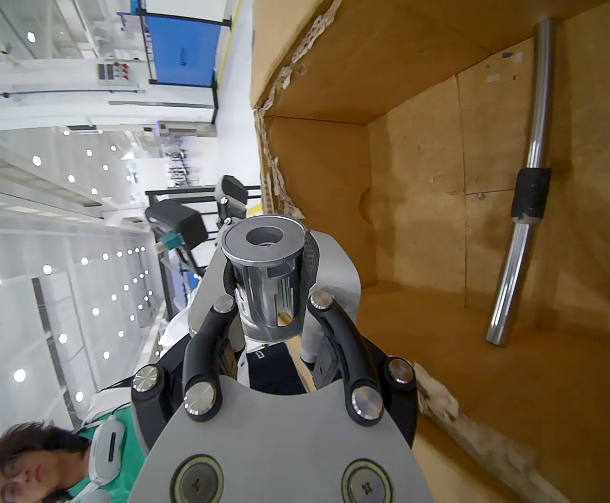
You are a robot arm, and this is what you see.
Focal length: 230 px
### i need the depth for the point at (60, 73)
[centimetres] Digits only.
328

### How far is the point at (161, 70) from where the picture was taken, in centimetres? Digits only.
354

### I'd like to know the distance between the point at (77, 72) and the point at (67, 101). [centimetres] Digits only.
52

### Say the depth of the point at (219, 73). [centimetres] Digits only.
364

### What's the length of the vector from the point at (161, 70) to the point at (219, 73), in centimetres? Digits only.
91

### Find the distance between the point at (127, 96) and the camera. [centimetres] Digits only.
377

